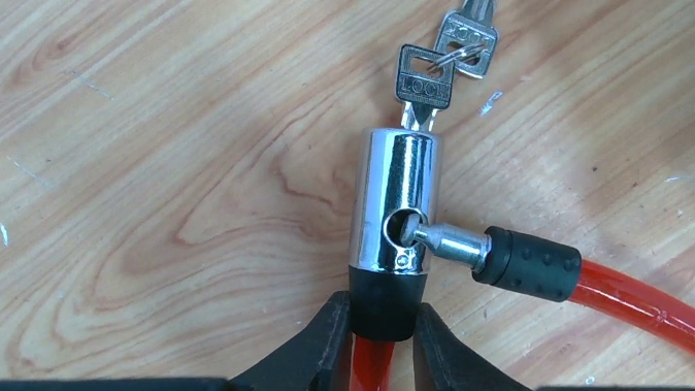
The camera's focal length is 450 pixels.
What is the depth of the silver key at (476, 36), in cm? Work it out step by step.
Actual size ≈ 1.7 cm
Edges: (442, 24), (496, 43)
Size in pixels = √((496 − 442)² + (43 − 24)²) = 57 px
Depth = focal length × actual size / size in pixels = 450 × 1.7 / 57 = 13.4 cm
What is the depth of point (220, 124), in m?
0.14
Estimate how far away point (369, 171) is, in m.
0.12
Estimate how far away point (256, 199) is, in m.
0.15
